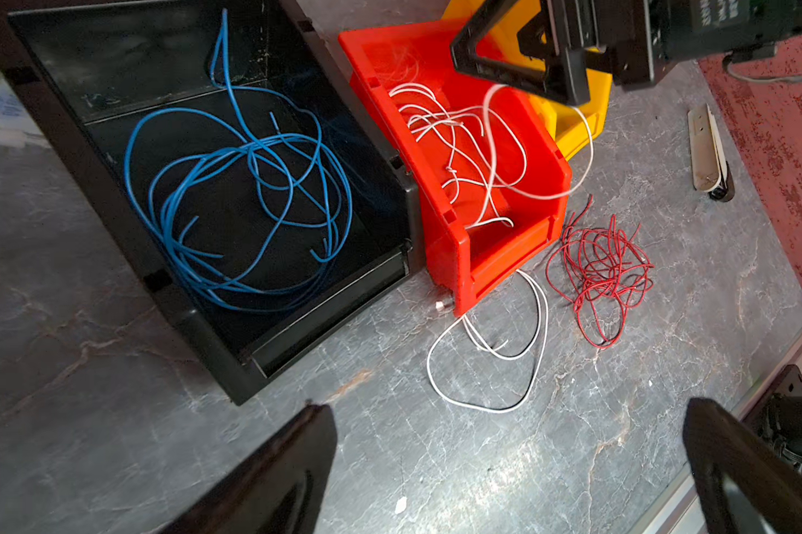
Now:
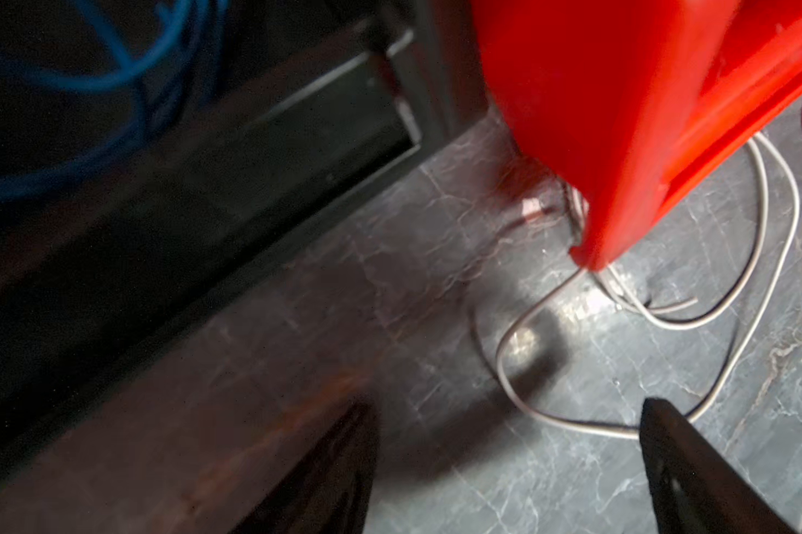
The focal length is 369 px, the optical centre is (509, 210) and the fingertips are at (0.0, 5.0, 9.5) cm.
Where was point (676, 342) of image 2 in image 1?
[506, 367]
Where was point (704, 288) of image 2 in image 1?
[516, 342]
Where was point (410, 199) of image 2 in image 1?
[393, 300]
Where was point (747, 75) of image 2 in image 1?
[498, 254]
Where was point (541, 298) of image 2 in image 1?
[444, 342]
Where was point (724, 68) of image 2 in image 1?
[486, 256]
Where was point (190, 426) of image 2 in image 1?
[306, 389]
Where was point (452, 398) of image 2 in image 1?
[407, 386]
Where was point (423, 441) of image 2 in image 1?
[394, 405]
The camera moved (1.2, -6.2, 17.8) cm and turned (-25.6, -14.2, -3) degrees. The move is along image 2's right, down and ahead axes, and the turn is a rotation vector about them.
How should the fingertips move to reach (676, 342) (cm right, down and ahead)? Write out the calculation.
Same point in image 1: (506, 367)
Lens distortion: small, but non-square pixels can throw off triangulation
Depth ≈ 13.1 cm
Right of the camera ≈ 5.9 cm
Down from the camera ≈ 4.4 cm
Offset = (right, down, depth) − fingertips = (5.9, 4.4, 13.1) − (0.0, 5.0, 9.5) = (5.9, -0.6, 3.6) cm
Between the fingers? no
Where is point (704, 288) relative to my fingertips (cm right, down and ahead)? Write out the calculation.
Same point in image 1: (516, 342)
Lens distortion: small, but non-square pixels can throw off triangulation
Depth ≈ 13.3 cm
Right of the camera ≈ 7.0 cm
Down from the camera ≈ 2.6 cm
Offset = (right, down, depth) − fingertips = (7.0, 2.6, 13.3) − (0.0, 5.0, 9.5) = (7.0, -2.4, 3.8) cm
Between the fingers? no
